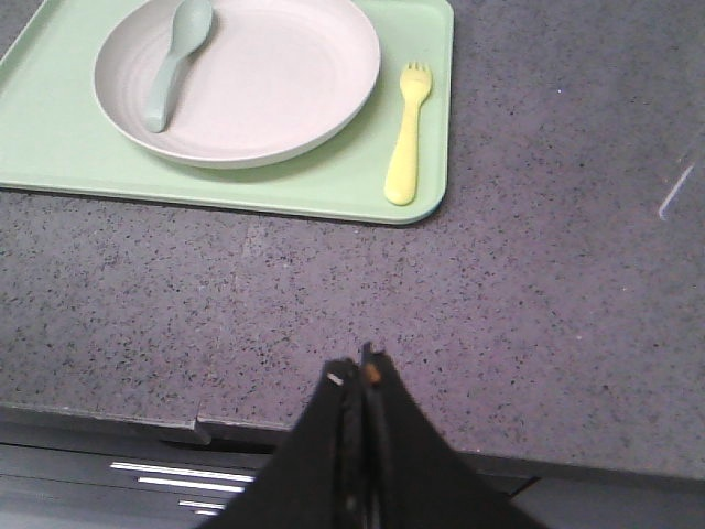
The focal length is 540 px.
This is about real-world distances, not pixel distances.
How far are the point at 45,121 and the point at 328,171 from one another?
23.1 centimetres

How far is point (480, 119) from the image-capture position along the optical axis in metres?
0.427

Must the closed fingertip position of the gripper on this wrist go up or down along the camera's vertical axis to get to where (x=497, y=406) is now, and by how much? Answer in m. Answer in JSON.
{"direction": "down", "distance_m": 0.055}

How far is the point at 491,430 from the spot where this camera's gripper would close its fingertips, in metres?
0.208

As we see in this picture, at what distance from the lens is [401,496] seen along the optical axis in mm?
66

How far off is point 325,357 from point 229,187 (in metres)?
0.147

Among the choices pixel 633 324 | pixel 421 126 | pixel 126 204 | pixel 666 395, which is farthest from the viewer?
pixel 421 126

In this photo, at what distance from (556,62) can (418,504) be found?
0.470 m

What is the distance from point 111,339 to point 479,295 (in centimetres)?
22.8

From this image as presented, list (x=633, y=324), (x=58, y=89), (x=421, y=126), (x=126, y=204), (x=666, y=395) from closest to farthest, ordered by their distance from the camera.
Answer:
(x=666, y=395)
(x=633, y=324)
(x=126, y=204)
(x=421, y=126)
(x=58, y=89)

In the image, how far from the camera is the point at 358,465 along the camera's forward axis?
8.9 cm

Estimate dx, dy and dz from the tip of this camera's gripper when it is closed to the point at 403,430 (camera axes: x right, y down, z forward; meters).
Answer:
(0.005, -0.005, -0.033)

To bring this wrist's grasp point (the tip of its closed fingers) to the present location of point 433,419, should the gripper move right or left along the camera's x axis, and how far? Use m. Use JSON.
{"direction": "right", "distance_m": 0.044}

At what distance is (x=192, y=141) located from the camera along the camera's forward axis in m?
0.417

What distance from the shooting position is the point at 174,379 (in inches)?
12.49

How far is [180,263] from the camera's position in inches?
14.18

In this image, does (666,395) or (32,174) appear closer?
(666,395)

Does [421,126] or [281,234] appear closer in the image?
[281,234]

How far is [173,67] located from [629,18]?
402 millimetres

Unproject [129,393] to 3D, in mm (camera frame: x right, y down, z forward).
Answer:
(-126, 81, 313)

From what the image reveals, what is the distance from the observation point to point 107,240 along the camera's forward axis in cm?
37.0

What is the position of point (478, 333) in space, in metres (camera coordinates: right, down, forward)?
(0.079, 0.049, 0.329)

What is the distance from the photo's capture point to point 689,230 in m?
0.367

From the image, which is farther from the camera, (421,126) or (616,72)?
(616,72)

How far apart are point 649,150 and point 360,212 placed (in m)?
0.223

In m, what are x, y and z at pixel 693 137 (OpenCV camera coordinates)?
(0.260, -0.086, 0.412)

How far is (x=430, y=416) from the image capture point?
0.303 m
